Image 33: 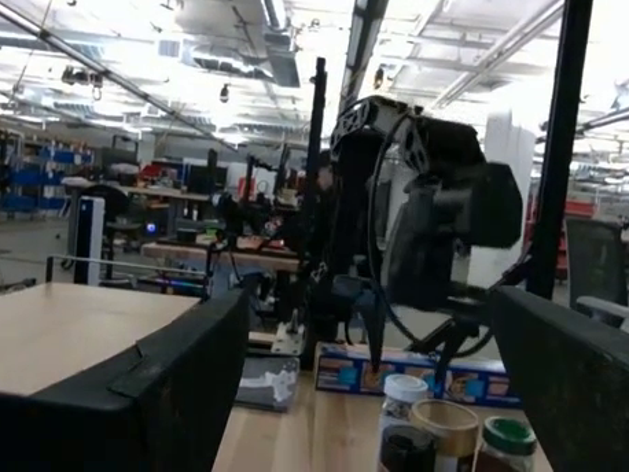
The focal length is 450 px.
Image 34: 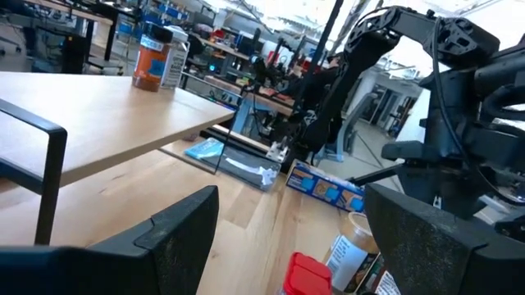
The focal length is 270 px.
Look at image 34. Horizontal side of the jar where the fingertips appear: right
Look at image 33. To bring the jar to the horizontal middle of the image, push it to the left.
